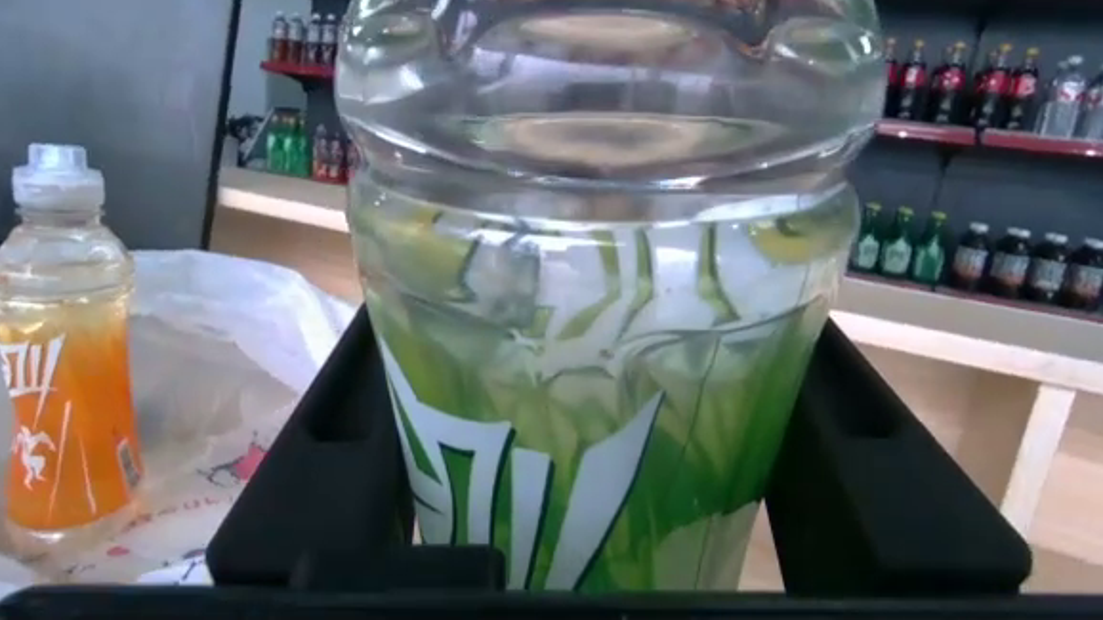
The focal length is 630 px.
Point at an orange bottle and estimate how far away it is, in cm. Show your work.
Location: (60, 372)
Edges: (47, 144), (82, 533)
Span in the image = √((82 - 47)² + (533 - 144)²) = 391 px
Physical span ≈ 22.9 cm
Depth = focal length · physical span / span in the image = 630 · 22.9 / 391 = 36.9 cm
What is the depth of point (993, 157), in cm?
157.5
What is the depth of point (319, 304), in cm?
46.9
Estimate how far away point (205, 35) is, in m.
0.62
